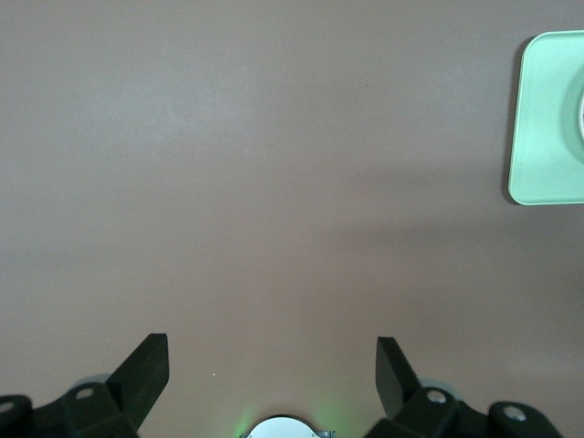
- please estimate depth for pixel (93, 33)
Round it. Say it as you would aloud.
- fifty-five centimetres
- How far off is pixel (15, 298) from whoever took this picture? Round it. Say it as you would aloud.
- sixty-five centimetres
- Does pixel (487, 386) lie farther from the camera than pixel (568, 102)?
- yes
- Checking: how far is pixel (234, 182) from my camera right now? Round it. Say it as you would aloud.
- sixty centimetres
- How far is pixel (267, 195) from where the picture was taken? Round it. Say it as you would aloud.
- sixty centimetres
- Roughly how far is pixel (568, 102) from pixel (405, 274) in the actual scene? Round it. Say it as you would aloud.
- thirty-eight centimetres
